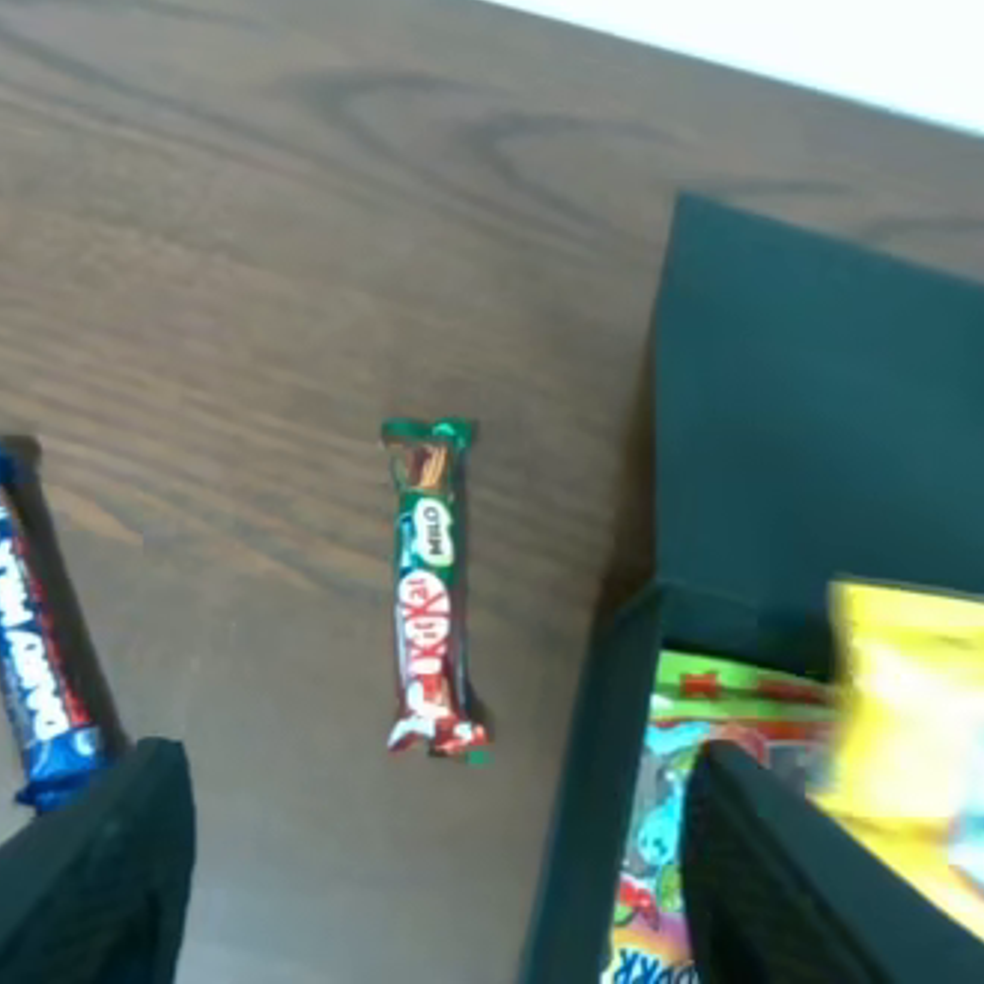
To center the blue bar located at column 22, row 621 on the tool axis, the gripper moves 0.146 m left and 0.135 m down.
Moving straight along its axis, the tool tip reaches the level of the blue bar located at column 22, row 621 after 0.211 m.
